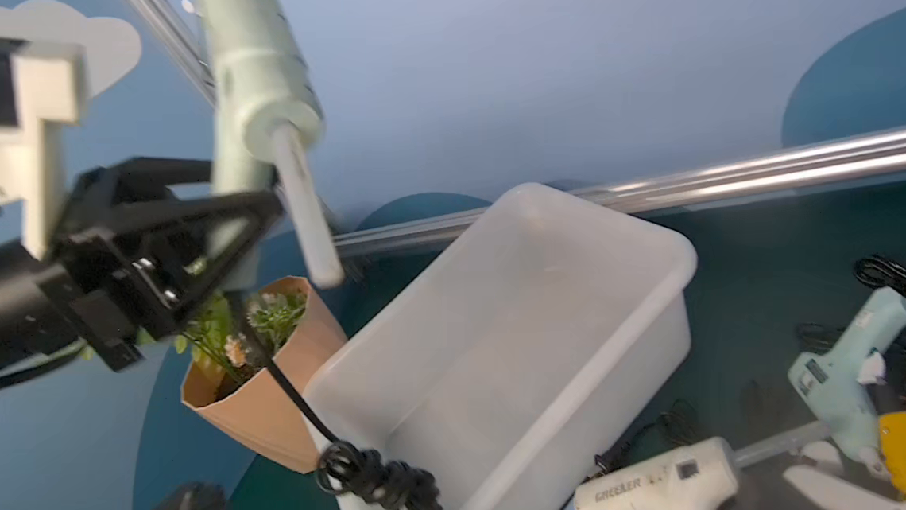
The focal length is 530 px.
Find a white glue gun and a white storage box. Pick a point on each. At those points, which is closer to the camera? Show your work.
White glue gun: pixel (671, 492), depth ≈ 43.3 cm
White storage box: pixel (502, 372), depth ≈ 68.2 cm
Compare the depths: 43.3 < 68.2
Closer to the camera: white glue gun
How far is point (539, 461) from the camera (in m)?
0.46
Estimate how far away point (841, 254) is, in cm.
56.4
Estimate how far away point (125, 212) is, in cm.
26.2
